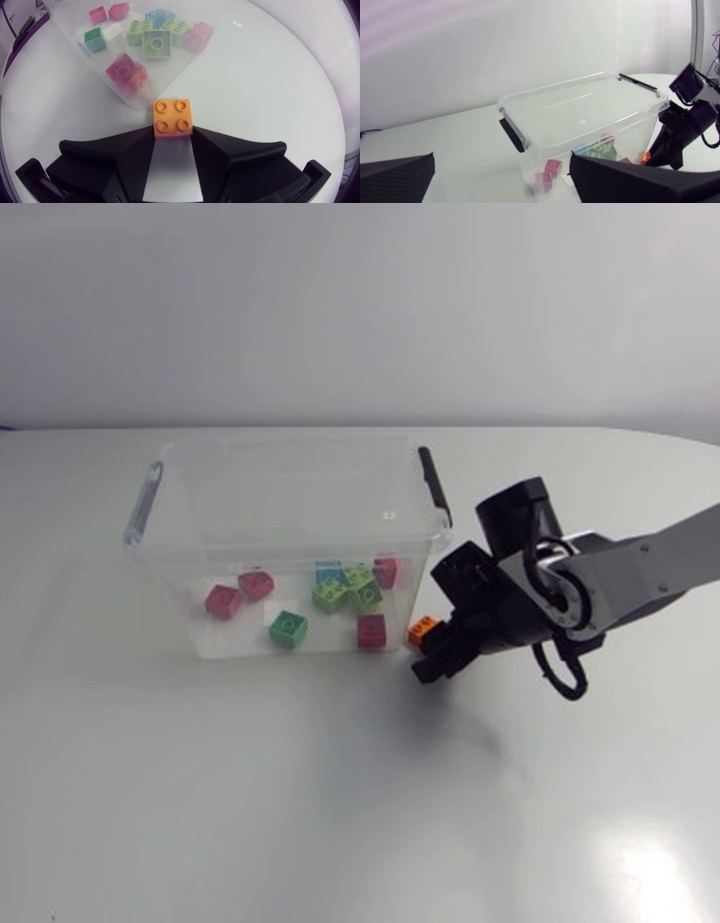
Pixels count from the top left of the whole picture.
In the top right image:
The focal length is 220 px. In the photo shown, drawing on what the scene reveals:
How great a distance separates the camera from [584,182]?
0.307 ft

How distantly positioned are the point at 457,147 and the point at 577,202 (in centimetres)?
36.2

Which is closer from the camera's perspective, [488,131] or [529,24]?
[488,131]

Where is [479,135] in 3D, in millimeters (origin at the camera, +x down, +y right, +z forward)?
(101, -175, 619)

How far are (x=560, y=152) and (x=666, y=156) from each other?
263 millimetres

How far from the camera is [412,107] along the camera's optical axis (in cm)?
70.1

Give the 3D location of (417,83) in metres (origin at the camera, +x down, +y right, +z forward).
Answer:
(-0.065, -0.430, 0.682)

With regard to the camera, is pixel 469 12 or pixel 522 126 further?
pixel 469 12

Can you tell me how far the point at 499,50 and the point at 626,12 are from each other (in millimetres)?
630

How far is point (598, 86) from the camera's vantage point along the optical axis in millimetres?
492

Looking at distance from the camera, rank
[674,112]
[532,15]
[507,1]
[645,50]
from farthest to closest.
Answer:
[645,50] > [532,15] > [507,1] > [674,112]

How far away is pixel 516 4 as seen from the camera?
719mm

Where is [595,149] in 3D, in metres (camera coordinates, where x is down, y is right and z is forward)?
(0.070, 0.085, 0.313)

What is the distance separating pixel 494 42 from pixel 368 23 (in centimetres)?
46.6

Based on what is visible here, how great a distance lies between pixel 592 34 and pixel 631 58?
0.285 metres

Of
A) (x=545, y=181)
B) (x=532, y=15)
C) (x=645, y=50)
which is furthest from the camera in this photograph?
(x=645, y=50)

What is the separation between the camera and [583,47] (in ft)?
2.908

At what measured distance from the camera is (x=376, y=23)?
54.6 cm

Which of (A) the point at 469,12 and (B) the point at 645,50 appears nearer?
(A) the point at 469,12

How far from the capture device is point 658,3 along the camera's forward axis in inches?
38.35

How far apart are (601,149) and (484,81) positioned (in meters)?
0.565

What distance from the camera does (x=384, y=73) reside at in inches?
24.29

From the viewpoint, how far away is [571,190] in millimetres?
347
